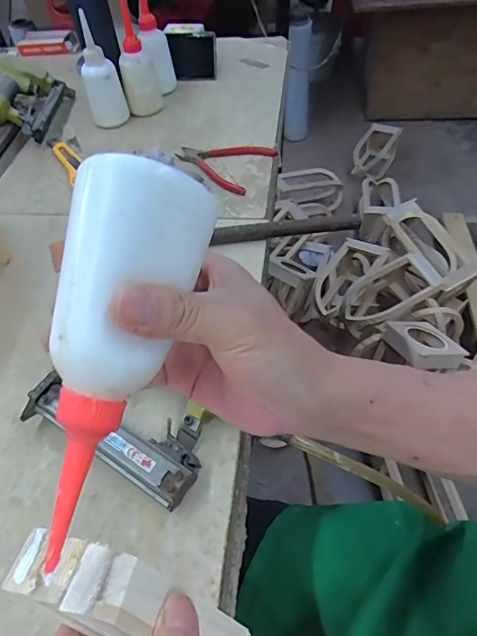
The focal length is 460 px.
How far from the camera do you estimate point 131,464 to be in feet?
1.242

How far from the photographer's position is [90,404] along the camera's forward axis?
0.194 meters

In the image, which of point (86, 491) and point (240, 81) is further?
point (240, 81)

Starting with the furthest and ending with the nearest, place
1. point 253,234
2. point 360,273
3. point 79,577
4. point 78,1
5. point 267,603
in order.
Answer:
point 360,273, point 78,1, point 253,234, point 267,603, point 79,577

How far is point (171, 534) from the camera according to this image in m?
0.362

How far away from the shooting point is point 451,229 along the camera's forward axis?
146.6 centimetres

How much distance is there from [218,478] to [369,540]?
0.175 meters

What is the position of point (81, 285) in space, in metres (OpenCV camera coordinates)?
(-0.064, -0.013, 0.184)

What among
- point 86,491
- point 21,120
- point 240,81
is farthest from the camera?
point 240,81

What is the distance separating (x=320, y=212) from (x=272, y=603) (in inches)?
48.74

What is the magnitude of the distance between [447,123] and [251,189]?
1664 mm

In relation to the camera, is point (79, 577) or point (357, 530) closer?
point (79, 577)

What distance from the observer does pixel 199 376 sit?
0.784ft

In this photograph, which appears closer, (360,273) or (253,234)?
(253,234)

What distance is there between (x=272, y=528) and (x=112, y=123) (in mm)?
694

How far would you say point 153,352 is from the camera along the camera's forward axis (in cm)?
19.5

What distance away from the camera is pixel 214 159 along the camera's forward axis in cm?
69.9

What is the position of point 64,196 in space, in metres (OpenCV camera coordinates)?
(-0.259, -0.181, 0.673)

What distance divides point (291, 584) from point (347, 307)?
73.5cm

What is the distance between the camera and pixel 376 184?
164.6 cm

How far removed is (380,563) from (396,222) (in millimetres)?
980

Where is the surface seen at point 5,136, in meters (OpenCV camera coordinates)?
(-0.389, -0.304, 0.757)

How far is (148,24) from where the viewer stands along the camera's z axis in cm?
78.6
